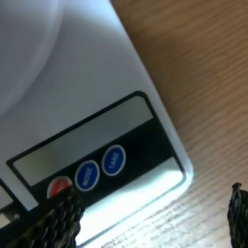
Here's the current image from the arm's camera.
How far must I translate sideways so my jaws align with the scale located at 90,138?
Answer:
My estimate is 3.0 cm to the left.
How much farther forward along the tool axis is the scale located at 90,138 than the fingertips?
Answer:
1.9 cm.
